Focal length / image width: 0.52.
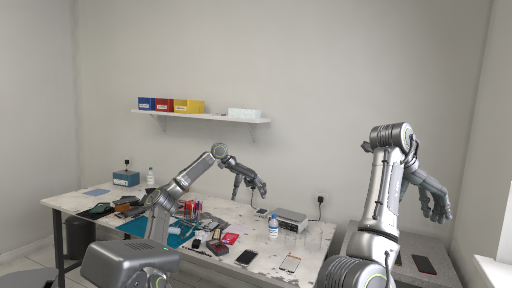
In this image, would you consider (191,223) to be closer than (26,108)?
Yes

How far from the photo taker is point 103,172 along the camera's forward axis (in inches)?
108.29

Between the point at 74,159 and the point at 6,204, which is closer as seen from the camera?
the point at 6,204

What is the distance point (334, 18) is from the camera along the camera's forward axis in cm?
167.7

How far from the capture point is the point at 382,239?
49.3cm

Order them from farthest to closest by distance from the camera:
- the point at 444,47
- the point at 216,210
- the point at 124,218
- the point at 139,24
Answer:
1. the point at 139,24
2. the point at 216,210
3. the point at 124,218
4. the point at 444,47

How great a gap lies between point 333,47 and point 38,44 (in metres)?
2.559

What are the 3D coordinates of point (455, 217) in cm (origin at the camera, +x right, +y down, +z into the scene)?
(112.2, 41.3, 152.6)

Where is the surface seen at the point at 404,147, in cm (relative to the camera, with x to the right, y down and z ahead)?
(31.3, 0.7, 57.2)

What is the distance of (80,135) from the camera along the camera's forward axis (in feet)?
9.315

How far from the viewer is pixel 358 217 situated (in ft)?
5.736

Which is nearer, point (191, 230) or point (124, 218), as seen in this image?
point (191, 230)

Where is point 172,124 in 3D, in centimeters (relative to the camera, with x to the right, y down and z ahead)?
(-70.9, -16.6, 230.7)

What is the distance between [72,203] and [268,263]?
4.835 feet

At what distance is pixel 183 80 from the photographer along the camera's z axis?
220.8 cm

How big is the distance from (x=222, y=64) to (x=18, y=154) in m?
1.994

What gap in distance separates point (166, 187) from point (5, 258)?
7.682 ft

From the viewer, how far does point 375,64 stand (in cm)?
161.0

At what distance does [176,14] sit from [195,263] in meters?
2.089

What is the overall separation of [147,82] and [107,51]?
572 mm

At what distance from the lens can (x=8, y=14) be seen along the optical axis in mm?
2221

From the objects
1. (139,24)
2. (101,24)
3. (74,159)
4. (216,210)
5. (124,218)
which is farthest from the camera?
(74,159)

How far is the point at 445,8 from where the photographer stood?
4.730 feet
